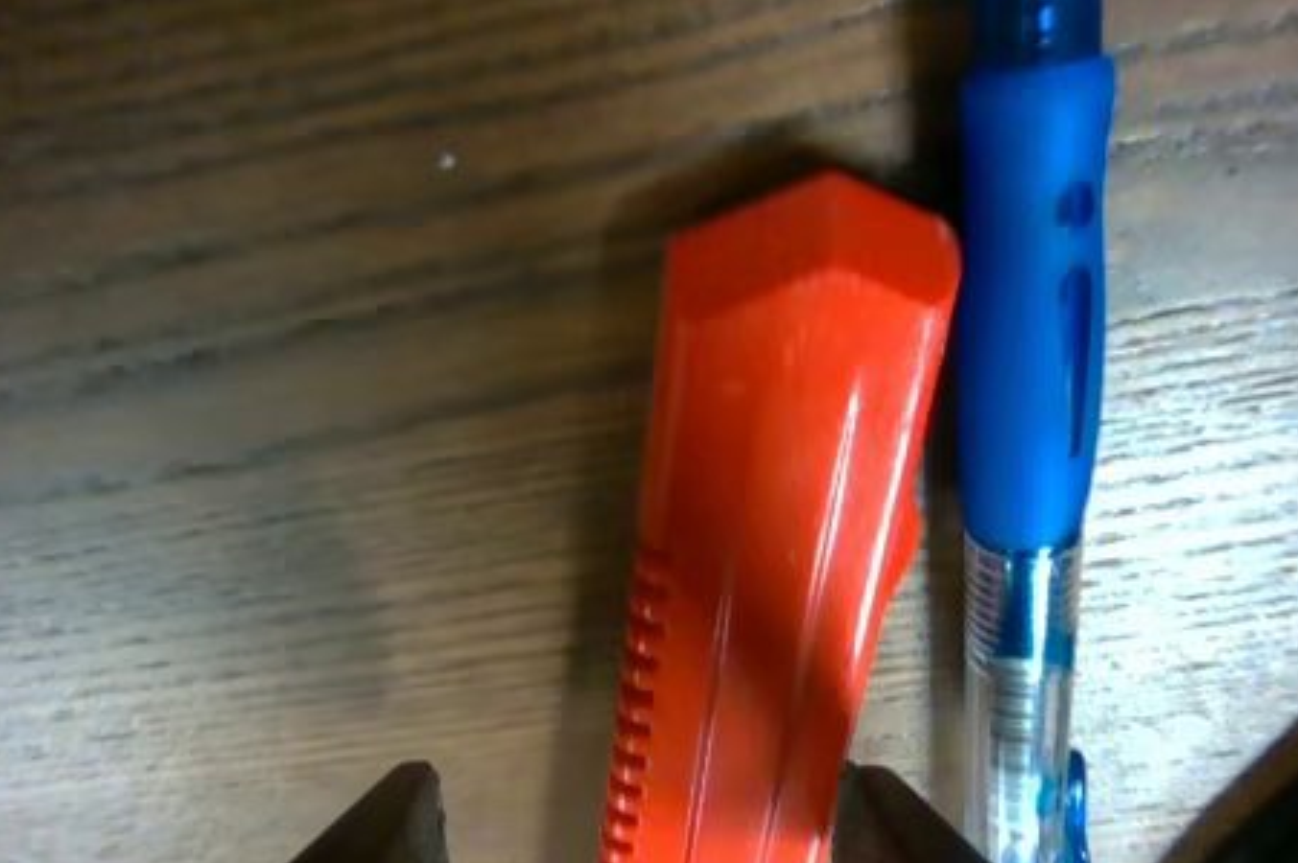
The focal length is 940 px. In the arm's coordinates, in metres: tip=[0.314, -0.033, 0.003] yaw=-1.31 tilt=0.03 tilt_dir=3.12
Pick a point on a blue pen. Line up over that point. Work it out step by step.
Blue pen: pixel (1040, 81)
Going straight down, the gripper lands at: (643, 808)
Gap right in the image ~ 0.030 m
Gap up in the image ~ 0.069 m
Image right, in the arm's axes = (cos(yaw), sin(yaw)) = (cos(-1.31), sin(-1.31)) = (0.258, -0.966)
Image up, in the arm's axes = (-sin(yaw), cos(yaw)) = (0.966, 0.258)
Move = gap right * image right + gap up * image up = 0.030 * (0.258, -0.966) + 0.069 * (0.966, 0.258) = (0.074, -0.011) m
Goal = tip + move = (0.314, -0.033) + (0.074, -0.011) = (0.388, -0.044) m
Length of the move = sqrt(0.074**2 + (-0.011)**2) = 0.075 m
Lined up before the move (within 0.02 m)? 0.075 >= 0.02, so no
